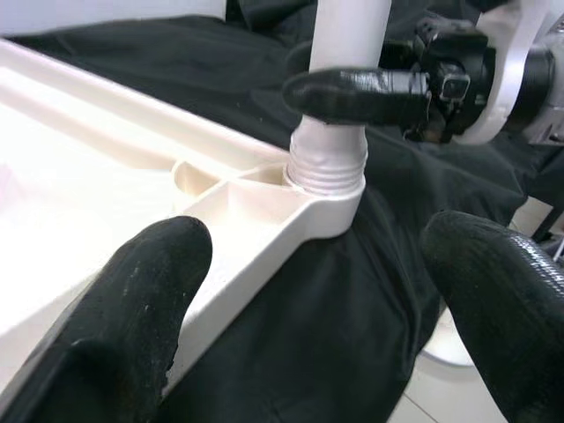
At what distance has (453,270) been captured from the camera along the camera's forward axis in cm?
8.6

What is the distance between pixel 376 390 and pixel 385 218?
122mm

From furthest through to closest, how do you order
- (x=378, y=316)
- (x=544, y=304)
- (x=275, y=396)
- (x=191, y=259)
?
(x=378, y=316)
(x=275, y=396)
(x=191, y=259)
(x=544, y=304)

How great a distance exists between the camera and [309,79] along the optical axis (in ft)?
0.574

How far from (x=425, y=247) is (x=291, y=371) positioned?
0.307ft

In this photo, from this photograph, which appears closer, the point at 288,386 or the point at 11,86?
the point at 288,386

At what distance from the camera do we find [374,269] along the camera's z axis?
22.0cm

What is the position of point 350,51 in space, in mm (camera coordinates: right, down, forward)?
(30, -78, 175)

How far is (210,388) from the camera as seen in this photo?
14.9cm

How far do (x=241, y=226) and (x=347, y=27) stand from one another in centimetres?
12.0

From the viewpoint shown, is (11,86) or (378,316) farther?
(11,86)

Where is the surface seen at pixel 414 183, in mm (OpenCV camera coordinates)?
(101, -22, 287)

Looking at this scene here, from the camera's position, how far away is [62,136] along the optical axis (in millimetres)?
274

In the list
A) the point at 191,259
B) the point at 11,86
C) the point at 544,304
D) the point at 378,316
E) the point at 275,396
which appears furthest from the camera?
the point at 11,86

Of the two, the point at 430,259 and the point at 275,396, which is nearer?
the point at 430,259

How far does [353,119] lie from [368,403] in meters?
0.132

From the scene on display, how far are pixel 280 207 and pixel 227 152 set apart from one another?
64 millimetres

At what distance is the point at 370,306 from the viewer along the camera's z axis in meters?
0.200

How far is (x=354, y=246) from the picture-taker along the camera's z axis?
230 mm

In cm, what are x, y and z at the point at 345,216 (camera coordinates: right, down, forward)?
(3.6, 0.3, 22.7)

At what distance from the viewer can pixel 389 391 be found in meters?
0.168

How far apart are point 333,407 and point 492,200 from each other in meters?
0.231

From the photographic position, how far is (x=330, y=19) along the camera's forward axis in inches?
6.77
